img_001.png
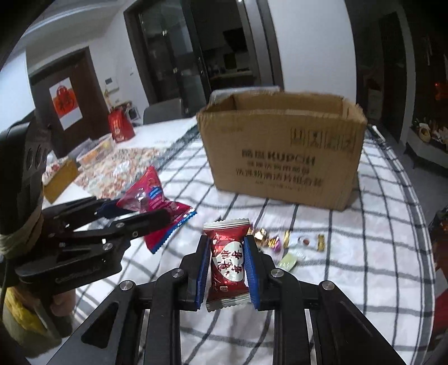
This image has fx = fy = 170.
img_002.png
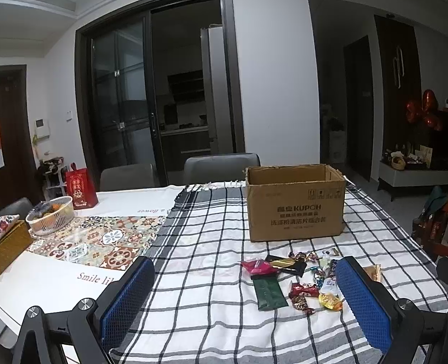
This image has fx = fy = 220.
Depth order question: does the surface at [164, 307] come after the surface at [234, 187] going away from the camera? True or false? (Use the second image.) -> False
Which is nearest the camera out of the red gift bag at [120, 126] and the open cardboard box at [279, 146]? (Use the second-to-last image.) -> open cardboard box
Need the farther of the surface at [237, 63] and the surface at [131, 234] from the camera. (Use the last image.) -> surface at [237, 63]
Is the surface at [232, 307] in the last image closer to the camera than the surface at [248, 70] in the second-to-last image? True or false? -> True
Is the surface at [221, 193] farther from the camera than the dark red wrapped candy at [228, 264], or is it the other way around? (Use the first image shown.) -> surface at [221, 193]
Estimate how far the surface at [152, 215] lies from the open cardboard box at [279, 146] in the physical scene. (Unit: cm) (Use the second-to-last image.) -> 16.8
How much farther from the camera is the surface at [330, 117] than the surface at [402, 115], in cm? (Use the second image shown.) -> 161.7
